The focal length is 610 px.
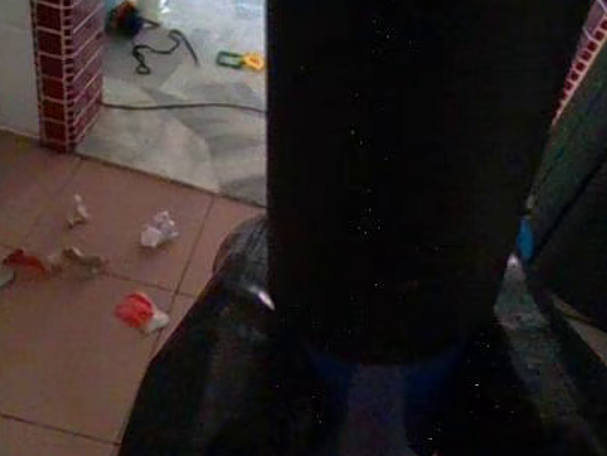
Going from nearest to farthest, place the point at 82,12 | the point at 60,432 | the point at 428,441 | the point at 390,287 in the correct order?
the point at 390,287 < the point at 428,441 < the point at 60,432 < the point at 82,12

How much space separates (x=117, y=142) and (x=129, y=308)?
43.9 centimetres

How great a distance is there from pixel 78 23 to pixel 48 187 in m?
0.309

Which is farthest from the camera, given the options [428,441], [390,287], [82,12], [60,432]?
[82,12]

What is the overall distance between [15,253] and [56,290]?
3.64 inches

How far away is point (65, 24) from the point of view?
3.396ft

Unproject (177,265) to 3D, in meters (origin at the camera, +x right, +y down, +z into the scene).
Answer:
(-0.224, 0.065, 1.087)

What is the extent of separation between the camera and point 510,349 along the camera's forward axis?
6.4 centimetres

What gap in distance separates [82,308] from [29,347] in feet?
0.326

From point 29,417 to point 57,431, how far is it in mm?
44

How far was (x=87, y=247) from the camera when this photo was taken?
1.070 m

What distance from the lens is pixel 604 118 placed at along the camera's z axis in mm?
1034

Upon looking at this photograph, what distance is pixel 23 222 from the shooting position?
42.38 inches

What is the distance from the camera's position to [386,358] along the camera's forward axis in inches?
2.52

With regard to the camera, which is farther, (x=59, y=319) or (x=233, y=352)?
(x=59, y=319)

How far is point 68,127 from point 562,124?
3.033ft

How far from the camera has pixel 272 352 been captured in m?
0.063

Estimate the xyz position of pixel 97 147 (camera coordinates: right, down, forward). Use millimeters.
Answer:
(-428, -170, 1266)

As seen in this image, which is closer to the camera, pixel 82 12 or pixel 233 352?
pixel 233 352

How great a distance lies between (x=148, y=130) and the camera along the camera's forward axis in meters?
1.342

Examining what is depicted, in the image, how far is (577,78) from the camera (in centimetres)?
101.1

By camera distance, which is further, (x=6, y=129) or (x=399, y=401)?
(x=6, y=129)

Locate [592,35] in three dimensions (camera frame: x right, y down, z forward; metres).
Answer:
(0.469, -0.314, 0.976)
